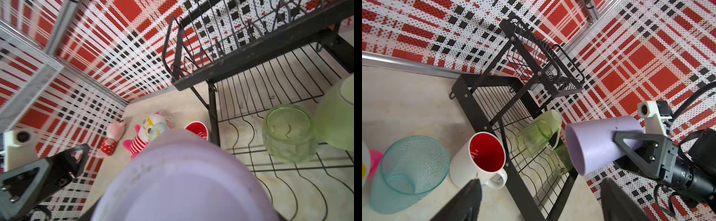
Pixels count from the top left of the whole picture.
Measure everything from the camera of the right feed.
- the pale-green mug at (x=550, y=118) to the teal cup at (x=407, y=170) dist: 37.3 cm.
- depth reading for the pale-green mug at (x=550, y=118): 53.8 cm.
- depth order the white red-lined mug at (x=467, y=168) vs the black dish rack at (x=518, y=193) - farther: The black dish rack.
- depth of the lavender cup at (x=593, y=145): 27.0 cm.
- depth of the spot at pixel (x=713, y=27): 52.8 cm.
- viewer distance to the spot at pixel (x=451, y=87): 46.7 cm.
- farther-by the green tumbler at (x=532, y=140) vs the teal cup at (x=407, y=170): 19.5 cm.
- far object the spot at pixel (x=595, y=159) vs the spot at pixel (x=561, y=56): The spot at pixel (x=561, y=56).
